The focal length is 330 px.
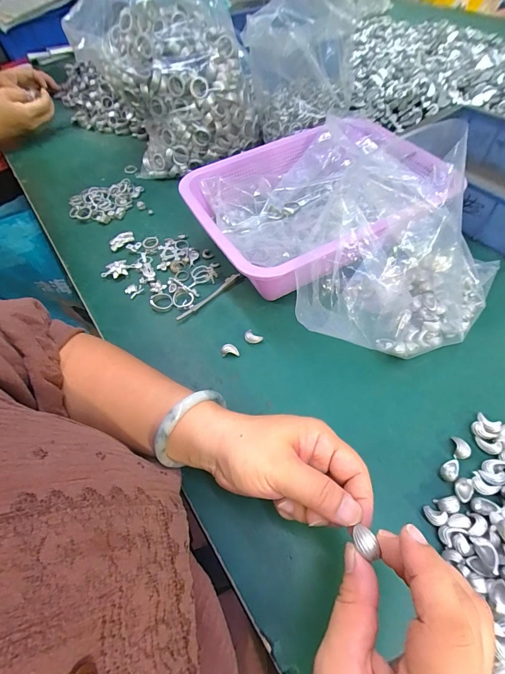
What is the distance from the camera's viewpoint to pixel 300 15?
1.508 feet

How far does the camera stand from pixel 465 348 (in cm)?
34.8

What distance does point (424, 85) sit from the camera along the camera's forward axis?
60.0 centimetres

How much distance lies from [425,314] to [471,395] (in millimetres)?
92

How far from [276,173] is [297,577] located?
1.549 feet

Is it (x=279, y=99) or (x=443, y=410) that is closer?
(x=443, y=410)

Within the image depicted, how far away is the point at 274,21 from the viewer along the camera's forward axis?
0.435 metres

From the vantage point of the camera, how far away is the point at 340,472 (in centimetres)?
21.4

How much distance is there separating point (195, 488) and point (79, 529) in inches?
5.58

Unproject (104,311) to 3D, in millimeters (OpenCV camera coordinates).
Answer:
(-185, -31, 409)

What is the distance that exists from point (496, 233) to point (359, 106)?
0.447 meters

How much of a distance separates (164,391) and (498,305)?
38.2cm

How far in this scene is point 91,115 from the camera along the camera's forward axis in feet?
2.220

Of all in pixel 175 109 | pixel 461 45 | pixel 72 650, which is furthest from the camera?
pixel 461 45

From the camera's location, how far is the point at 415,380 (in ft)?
1.098

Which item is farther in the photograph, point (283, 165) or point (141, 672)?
point (283, 165)

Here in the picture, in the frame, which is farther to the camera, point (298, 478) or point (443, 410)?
point (443, 410)

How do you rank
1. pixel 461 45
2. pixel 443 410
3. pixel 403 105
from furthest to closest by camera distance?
pixel 461 45 > pixel 403 105 > pixel 443 410

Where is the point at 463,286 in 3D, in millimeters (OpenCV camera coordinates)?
(240, -57, 371)

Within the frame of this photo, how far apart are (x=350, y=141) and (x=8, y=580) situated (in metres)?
0.504

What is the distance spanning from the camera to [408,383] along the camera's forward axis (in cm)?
33.3

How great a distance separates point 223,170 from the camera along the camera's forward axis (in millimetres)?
438

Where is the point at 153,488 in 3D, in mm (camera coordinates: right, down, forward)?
(-62, 96, 206)
